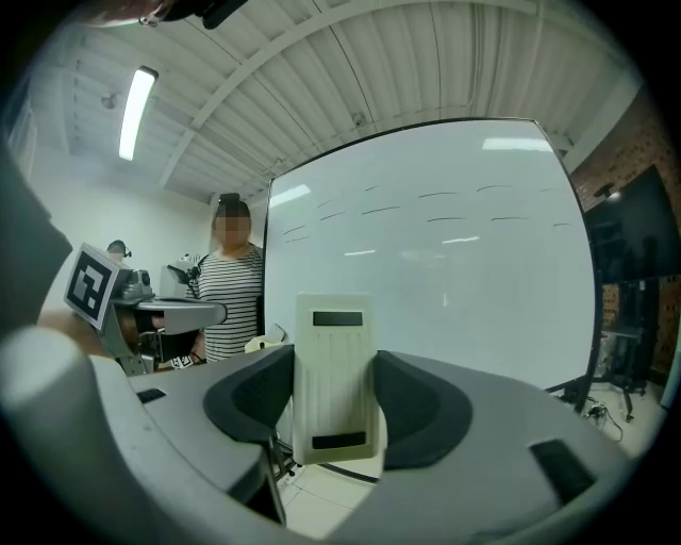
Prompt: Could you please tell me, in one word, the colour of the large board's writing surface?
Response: White

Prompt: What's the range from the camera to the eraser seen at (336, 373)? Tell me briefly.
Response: 85 millimeters, roughly.

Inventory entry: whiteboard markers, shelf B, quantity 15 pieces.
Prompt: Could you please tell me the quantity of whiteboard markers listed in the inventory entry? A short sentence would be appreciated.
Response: The listed quantity is 15 pieces.

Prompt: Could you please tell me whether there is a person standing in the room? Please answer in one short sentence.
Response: Yes, a person is standing in the room.

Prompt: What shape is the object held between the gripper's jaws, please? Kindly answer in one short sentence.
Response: The held object is rectangular.

